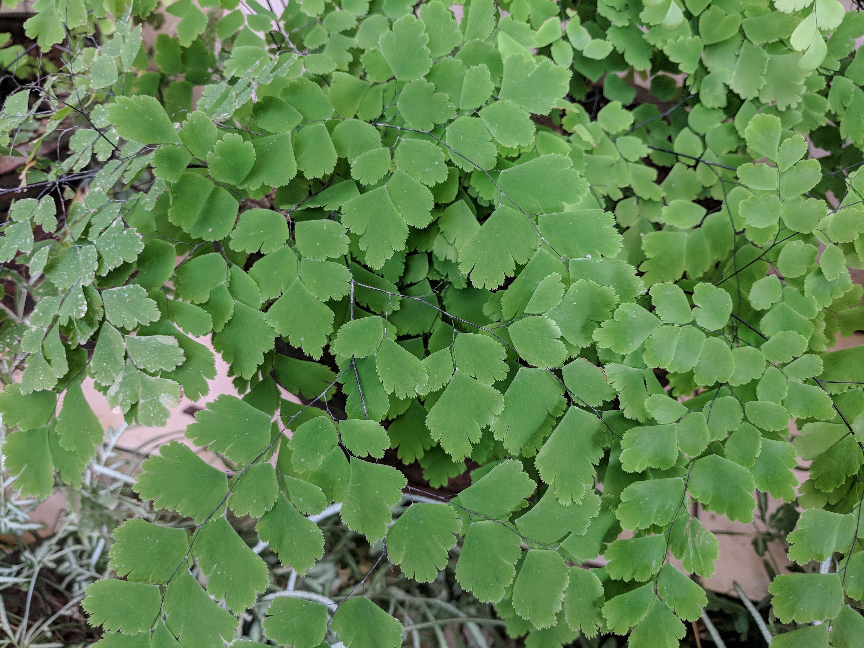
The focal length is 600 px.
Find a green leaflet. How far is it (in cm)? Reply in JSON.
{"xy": [423, 539], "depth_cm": 14.7}
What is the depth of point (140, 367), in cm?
15.5
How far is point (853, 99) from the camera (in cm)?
19.8
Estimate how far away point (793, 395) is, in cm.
15.6
